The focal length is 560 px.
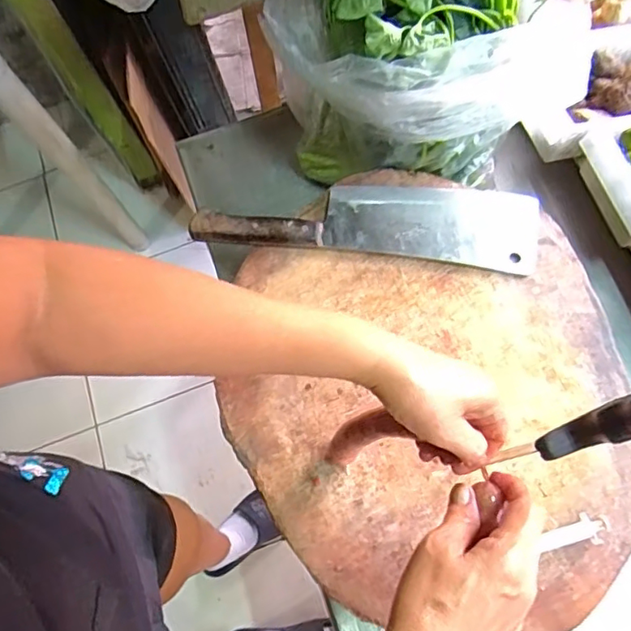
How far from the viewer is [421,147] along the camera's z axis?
0.59 metres

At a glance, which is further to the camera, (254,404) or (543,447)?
(254,404)

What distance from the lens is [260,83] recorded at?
1104 mm

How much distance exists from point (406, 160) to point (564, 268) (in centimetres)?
20.3

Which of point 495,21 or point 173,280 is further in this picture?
point 495,21

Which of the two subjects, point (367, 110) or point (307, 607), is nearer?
point (367, 110)

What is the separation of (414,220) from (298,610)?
876mm

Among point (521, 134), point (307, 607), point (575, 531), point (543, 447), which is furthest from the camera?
point (307, 607)

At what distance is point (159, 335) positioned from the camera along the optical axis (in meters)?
0.34

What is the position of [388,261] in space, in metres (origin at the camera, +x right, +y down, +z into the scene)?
(0.077, -0.057, 0.589)

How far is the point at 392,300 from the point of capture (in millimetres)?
576

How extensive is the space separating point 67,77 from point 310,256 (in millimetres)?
869

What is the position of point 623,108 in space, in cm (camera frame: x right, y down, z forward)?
(35.2, -23.7, 63.5)

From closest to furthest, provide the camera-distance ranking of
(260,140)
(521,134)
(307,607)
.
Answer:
(521,134)
(260,140)
(307,607)

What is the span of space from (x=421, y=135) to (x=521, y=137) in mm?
205

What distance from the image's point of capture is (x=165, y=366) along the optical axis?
35.5cm

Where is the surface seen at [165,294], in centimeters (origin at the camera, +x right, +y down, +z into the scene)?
(-9.2, -1.3, 34.3)

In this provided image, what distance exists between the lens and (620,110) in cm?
63.6

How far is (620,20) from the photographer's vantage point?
68.3 cm

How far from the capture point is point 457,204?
0.60 meters

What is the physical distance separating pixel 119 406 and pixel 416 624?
112.3cm

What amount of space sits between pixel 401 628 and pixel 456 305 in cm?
32.4

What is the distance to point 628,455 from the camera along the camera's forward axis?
505 millimetres
